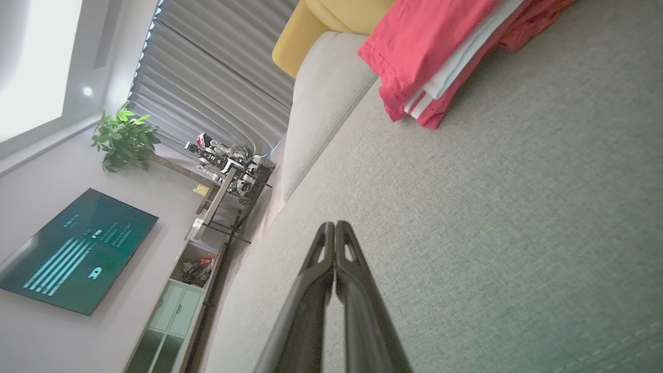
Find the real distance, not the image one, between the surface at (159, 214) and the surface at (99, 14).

approximately 2.25 meters

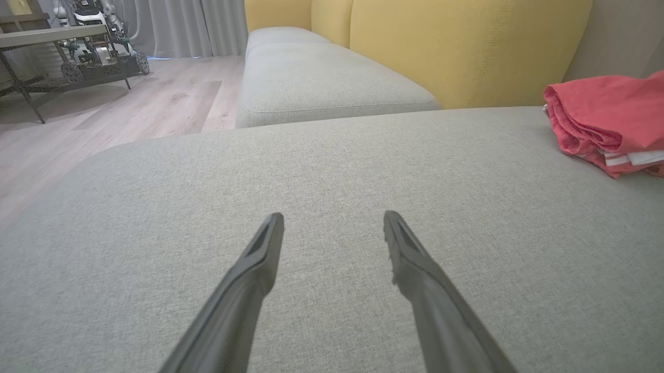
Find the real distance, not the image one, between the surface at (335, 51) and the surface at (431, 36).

approximately 0.53 meters

